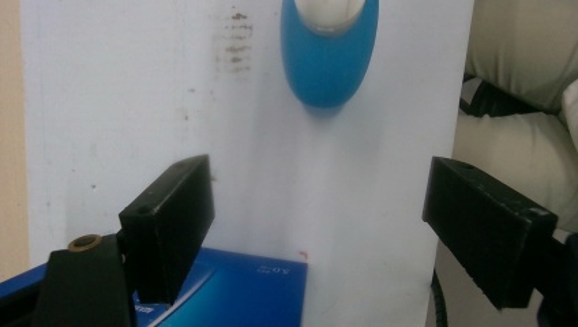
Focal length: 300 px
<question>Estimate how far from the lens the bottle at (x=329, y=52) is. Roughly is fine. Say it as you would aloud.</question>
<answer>fifteen centimetres</answer>
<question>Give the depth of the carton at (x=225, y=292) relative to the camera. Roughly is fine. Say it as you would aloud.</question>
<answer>twenty-eight centimetres</answer>
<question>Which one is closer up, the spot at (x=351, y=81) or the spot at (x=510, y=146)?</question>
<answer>the spot at (x=351, y=81)</answer>
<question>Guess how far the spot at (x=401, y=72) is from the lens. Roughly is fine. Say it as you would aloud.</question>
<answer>thirty-one centimetres</answer>
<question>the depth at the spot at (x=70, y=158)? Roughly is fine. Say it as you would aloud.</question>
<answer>thirty-six centimetres</answer>
